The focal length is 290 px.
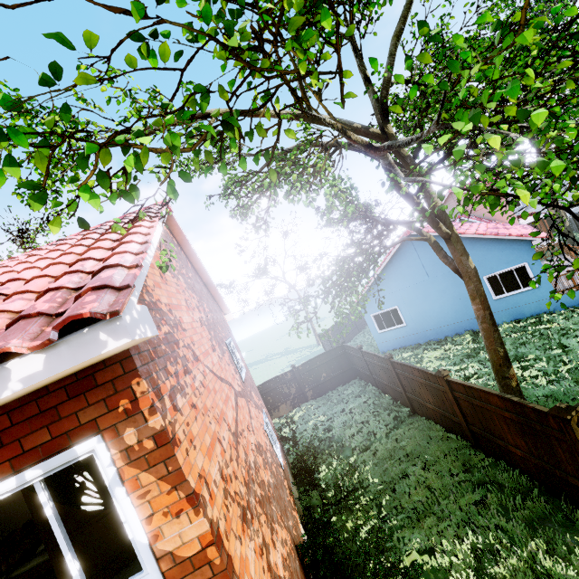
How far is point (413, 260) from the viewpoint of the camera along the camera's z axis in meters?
17.8

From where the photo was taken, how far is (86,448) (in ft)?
8.41

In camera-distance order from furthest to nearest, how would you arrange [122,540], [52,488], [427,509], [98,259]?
[427,509] > [122,540] > [98,259] > [52,488]

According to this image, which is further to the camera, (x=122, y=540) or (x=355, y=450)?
(x=355, y=450)

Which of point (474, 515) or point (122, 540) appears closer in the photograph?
point (122, 540)

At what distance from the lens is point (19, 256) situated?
6652mm

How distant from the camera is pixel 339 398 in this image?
15750mm

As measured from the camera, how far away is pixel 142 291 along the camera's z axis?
3.75 m

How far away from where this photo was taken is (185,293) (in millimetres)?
6387

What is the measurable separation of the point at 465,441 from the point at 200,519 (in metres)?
8.91

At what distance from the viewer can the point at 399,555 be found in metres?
6.49

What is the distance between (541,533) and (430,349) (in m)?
12.1

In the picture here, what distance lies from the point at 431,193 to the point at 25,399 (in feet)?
19.0

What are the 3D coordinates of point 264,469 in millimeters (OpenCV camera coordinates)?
(-540, 3916, 6281)

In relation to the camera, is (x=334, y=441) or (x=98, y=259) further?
(x=334, y=441)

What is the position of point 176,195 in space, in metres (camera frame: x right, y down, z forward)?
(-0.90, -0.75, 2.31)

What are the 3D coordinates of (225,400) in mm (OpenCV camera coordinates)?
(-1241, 2156, 5633)

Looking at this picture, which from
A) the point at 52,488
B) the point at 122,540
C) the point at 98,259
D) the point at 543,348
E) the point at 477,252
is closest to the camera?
the point at 52,488

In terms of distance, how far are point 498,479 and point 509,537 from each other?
1503mm

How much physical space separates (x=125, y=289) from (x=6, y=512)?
320 inches

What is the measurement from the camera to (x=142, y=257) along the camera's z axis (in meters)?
3.29

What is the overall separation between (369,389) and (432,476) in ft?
23.5

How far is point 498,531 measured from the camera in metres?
5.79
